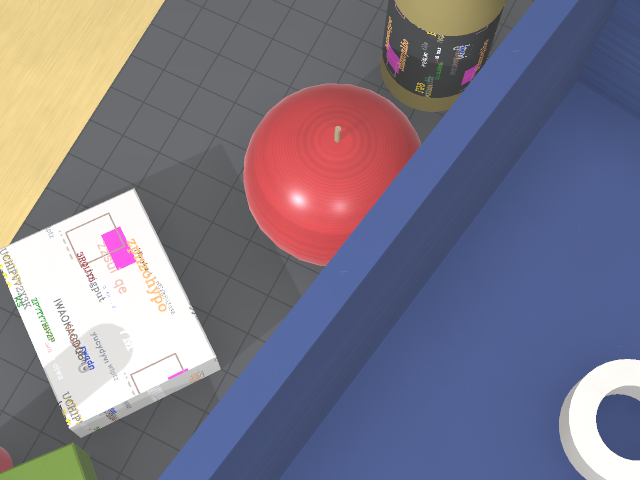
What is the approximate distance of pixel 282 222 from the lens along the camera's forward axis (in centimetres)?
44.5

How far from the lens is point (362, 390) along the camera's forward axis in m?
0.474

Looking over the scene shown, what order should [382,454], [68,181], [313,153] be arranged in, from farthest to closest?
[68,181] > [382,454] > [313,153]

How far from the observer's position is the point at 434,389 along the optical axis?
0.474 meters

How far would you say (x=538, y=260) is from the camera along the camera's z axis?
19.50 inches

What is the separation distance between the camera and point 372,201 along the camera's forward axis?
43.7 centimetres

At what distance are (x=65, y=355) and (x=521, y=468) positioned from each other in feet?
0.665

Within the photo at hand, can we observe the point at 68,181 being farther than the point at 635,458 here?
Yes

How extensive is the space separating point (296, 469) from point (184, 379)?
2.46 inches

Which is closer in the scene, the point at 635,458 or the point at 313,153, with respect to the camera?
the point at 313,153

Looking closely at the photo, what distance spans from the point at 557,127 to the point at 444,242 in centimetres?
10.7

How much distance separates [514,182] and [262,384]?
241mm

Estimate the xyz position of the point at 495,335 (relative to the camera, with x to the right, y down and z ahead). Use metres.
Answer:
(0.080, 0.043, 0.483)

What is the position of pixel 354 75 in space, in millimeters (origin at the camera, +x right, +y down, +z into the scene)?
(17, -82, 530)

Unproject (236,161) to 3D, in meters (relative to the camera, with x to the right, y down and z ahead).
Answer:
(-0.040, -0.038, 0.514)

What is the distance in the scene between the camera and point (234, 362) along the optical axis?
0.481 meters

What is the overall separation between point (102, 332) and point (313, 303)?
172 millimetres

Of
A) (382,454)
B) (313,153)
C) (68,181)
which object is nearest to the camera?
(313,153)

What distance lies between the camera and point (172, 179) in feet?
1.673

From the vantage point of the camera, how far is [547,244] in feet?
1.634

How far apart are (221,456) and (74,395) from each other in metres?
0.168

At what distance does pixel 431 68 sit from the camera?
48.4 centimetres
